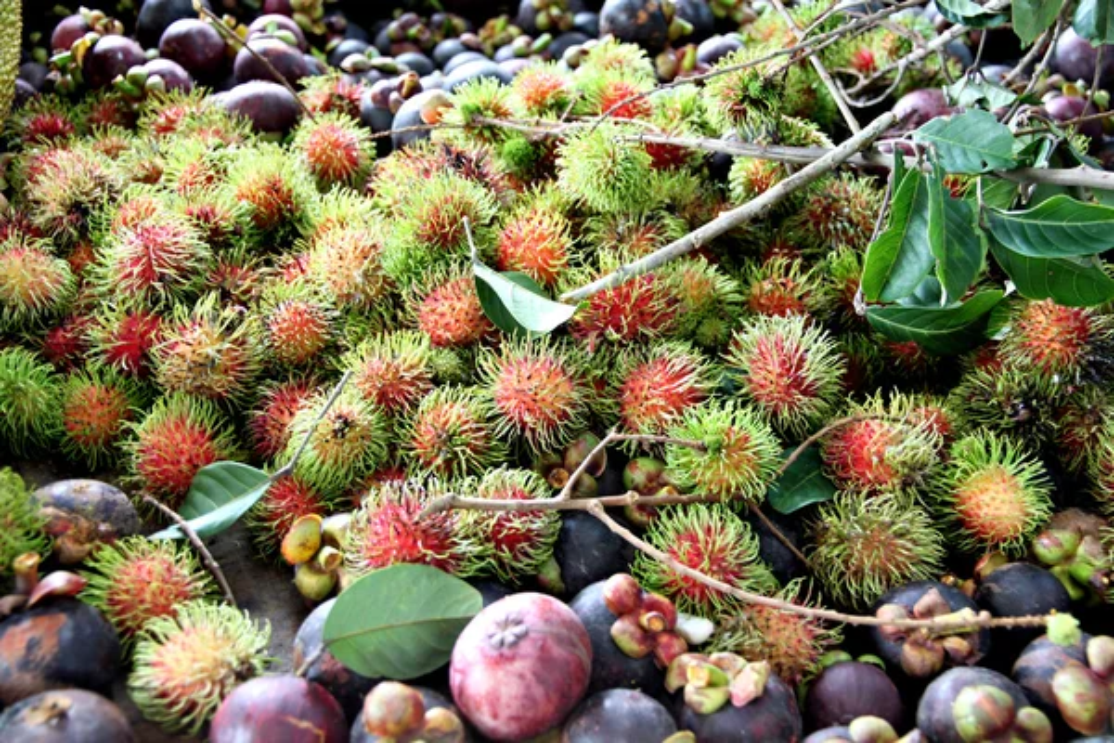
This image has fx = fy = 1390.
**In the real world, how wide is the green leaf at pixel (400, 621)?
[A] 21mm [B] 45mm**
B

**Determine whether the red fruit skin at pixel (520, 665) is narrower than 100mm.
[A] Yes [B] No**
A

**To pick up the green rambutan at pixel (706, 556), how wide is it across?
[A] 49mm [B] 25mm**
A

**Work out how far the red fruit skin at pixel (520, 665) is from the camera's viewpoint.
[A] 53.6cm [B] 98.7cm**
A

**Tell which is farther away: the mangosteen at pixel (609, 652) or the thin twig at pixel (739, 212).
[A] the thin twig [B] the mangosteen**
A

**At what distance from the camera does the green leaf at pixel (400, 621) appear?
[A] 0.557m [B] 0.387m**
A

